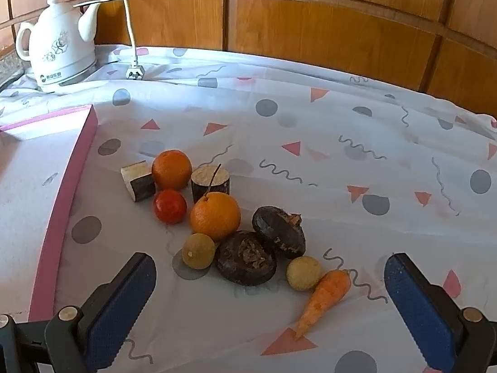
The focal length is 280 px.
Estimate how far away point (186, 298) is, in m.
0.176
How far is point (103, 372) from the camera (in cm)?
12.1
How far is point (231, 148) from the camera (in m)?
0.314
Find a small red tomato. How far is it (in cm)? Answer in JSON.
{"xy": [171, 206], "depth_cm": 21.7}
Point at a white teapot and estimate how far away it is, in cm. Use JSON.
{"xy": [60, 52], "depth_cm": 37.7}
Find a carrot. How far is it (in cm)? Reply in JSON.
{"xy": [334, 286], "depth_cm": 18.0}
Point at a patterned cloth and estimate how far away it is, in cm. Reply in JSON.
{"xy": [384, 169], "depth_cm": 31.3}
